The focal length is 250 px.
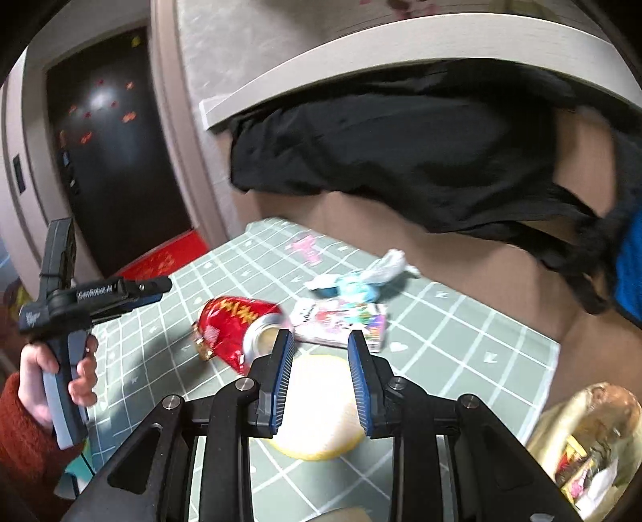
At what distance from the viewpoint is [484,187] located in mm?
191

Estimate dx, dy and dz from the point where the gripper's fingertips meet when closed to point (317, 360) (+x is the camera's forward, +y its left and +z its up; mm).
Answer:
(127, 4, -59)

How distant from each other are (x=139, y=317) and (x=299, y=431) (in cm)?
36.4

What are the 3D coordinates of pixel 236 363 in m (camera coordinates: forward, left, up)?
(0.246, 0.091, -0.100)

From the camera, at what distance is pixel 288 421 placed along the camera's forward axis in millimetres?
202

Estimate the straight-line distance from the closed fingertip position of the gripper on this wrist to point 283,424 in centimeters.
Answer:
13.2

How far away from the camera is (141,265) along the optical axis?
1.684 metres

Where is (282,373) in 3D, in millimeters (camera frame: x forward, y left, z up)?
(89, 14, -39)

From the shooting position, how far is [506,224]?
0.650 feet

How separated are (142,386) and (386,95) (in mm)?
474

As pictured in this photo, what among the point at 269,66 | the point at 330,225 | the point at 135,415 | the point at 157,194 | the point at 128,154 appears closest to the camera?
the point at 135,415

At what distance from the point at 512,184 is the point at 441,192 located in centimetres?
7.7

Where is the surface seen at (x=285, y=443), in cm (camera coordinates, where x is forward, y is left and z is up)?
(18.3, 3.1, -15.5)

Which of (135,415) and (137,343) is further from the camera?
(137,343)

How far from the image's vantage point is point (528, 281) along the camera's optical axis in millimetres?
204

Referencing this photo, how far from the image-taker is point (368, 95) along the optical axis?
23.8 cm

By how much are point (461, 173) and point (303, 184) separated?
0.954ft

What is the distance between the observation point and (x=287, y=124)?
36.6 cm

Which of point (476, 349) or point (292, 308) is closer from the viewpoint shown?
point (476, 349)

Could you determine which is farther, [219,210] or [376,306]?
[219,210]

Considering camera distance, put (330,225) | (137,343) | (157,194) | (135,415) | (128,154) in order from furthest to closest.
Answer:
(157,194), (128,154), (330,225), (137,343), (135,415)

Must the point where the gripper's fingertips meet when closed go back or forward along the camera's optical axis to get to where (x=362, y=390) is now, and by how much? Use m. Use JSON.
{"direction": "back", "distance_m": 0.050}

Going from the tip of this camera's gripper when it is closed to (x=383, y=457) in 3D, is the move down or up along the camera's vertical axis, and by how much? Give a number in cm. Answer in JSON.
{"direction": "down", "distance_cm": 11.9}

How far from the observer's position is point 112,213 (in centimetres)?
148.7

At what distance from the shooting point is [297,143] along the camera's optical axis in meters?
0.377

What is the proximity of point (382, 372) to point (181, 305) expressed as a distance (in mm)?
390

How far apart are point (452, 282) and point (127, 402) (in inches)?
18.51
